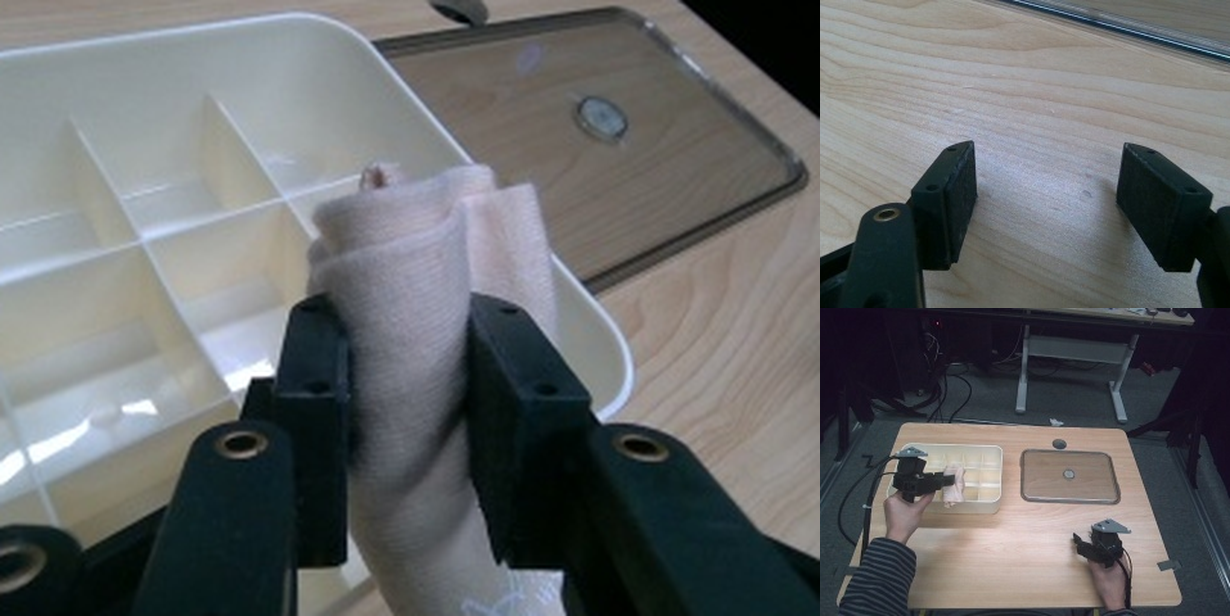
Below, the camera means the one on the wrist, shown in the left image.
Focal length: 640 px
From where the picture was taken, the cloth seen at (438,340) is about 4 inches away.
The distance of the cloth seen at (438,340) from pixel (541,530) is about 1 inch.
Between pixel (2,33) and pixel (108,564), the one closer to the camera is pixel (108,564).
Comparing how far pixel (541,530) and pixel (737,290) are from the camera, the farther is pixel (737,290).
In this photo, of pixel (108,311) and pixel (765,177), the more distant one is pixel (765,177).
